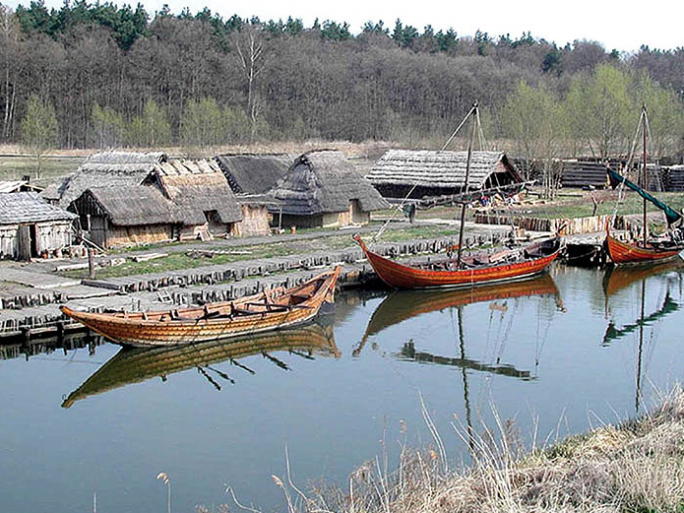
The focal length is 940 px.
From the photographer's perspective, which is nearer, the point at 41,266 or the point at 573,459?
the point at 573,459

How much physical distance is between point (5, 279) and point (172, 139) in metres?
42.4

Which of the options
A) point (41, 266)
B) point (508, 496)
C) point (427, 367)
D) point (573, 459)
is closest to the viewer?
point (508, 496)

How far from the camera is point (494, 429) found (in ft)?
54.7

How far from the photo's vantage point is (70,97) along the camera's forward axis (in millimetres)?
71358

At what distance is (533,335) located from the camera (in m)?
25.7

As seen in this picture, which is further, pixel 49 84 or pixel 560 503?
pixel 49 84

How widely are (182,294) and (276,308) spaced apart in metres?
2.86

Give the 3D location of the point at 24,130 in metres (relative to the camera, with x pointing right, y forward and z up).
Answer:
(-19.01, 56.25, 7.53)

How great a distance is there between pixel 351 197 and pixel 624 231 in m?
12.4

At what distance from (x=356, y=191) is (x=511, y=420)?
1153 inches

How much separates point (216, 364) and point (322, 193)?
62.3 ft

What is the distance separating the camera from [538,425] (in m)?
17.8

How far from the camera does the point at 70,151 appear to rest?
6344 centimetres

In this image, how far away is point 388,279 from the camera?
101ft

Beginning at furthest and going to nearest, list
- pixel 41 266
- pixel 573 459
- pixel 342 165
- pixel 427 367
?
pixel 342 165, pixel 41 266, pixel 427 367, pixel 573 459

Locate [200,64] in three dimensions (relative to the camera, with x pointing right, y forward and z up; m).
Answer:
(-11.88, 78.90, 16.08)

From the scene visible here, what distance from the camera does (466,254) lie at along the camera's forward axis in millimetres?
35965

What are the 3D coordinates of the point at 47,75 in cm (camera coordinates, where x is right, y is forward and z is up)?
(-2224, 7109, 1369)

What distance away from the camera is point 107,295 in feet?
84.4

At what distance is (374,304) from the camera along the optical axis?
29.7m

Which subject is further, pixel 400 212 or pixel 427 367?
pixel 400 212

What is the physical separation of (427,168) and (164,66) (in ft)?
112
